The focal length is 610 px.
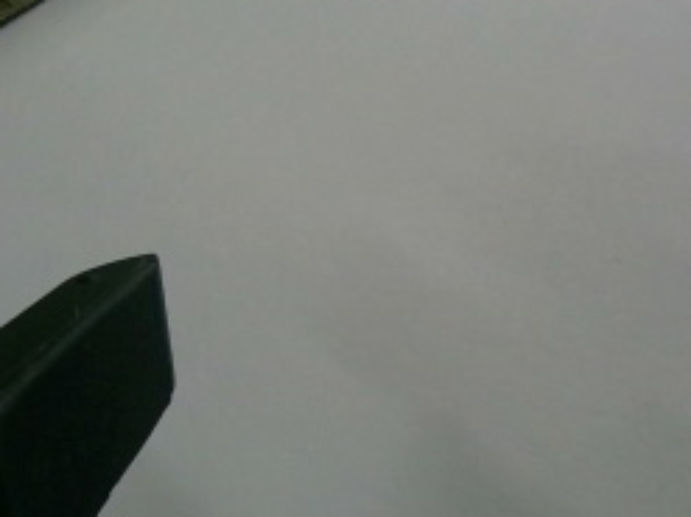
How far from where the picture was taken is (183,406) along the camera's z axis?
0.219 m

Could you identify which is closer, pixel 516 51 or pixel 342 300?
pixel 342 300

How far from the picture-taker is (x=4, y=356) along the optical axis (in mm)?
68

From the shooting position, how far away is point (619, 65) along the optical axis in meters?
0.247

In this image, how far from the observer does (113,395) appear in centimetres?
7.9

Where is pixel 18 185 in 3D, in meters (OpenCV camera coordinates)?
(-0.155, -0.035, 0.306)

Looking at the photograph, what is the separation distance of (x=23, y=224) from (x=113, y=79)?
94 millimetres

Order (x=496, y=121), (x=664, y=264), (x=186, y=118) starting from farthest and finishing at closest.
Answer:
1. (x=186, y=118)
2. (x=496, y=121)
3. (x=664, y=264)

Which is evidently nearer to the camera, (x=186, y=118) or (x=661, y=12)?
(x=661, y=12)

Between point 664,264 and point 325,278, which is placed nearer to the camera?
point 664,264

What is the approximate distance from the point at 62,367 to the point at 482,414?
143 millimetres

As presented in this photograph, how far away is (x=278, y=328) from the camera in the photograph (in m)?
0.225

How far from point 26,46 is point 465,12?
0.846 ft

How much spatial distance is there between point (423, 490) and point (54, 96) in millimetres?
284

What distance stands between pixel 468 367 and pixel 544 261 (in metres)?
0.047

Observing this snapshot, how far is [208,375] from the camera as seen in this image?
22.2cm

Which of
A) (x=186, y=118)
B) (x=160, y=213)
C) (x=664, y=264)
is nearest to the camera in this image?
(x=664, y=264)

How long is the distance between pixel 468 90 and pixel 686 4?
0.350ft

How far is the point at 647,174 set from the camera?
0.706 ft

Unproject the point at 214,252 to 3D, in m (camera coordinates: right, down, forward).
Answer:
(-0.052, -0.002, 0.252)

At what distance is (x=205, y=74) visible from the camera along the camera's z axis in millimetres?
318

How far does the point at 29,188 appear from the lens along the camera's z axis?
0.303 meters

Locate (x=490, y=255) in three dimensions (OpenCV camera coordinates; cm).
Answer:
(5.3, -0.1, 21.6)
